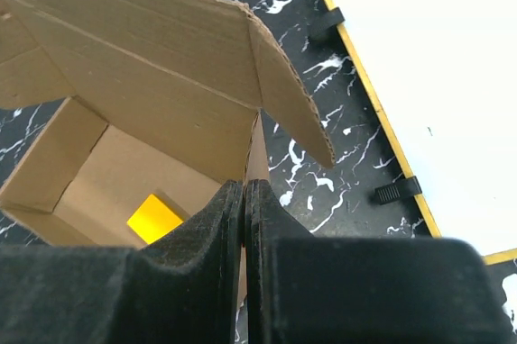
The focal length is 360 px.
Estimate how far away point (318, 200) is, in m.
0.284
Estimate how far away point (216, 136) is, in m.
0.191
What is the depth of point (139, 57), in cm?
16.0
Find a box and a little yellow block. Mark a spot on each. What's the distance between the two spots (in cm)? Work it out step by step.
Box: at (166, 71), depth ≈ 15.7 cm
Little yellow block: at (153, 220), depth ≈ 26.3 cm
Offset in the image plane ≈ 9.6 cm
Depth offset = 26.3 - 15.7 = 10.6 cm
Total distance = sqrt(offset in the image plane^2 + depth offset^2) = sqrt(9.6^2 + 10.6^2) = 14.3 cm
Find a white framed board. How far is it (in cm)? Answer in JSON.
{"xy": [445, 5], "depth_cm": 24.7}
